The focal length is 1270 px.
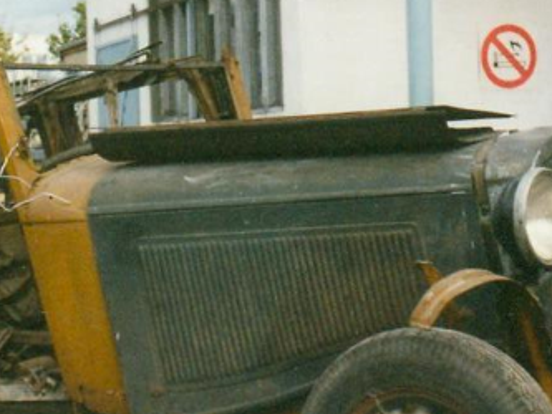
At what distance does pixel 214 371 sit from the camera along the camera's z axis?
13.1 ft

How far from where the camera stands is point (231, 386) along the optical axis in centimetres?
397

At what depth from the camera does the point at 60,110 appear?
5.16 meters

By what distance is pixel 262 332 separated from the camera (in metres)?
3.93

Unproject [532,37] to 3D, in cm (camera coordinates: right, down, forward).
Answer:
(193, -128, 978)

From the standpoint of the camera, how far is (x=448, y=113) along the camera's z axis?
12.6 ft

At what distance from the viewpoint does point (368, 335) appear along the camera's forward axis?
3840 mm

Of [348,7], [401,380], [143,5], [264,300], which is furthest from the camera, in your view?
[143,5]

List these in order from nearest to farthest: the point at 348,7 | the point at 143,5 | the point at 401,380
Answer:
the point at 401,380
the point at 348,7
the point at 143,5

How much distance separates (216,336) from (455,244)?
801 millimetres

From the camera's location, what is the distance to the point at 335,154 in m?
4.02

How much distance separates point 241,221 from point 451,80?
5.79 meters

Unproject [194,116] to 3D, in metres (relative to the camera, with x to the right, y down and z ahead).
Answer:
(-0.75, -0.83, 11.62)

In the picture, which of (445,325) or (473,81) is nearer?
(445,325)

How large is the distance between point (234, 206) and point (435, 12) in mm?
5764

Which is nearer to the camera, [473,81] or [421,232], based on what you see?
[421,232]

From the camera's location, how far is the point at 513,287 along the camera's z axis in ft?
11.7

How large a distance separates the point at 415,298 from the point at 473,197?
342 millimetres

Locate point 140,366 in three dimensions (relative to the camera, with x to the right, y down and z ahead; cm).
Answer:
(-43, 51, 404)

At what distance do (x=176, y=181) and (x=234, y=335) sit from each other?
1.73 ft

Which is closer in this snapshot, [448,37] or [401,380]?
[401,380]

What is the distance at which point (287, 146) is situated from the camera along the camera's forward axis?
4035mm

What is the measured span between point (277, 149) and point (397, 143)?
385 millimetres
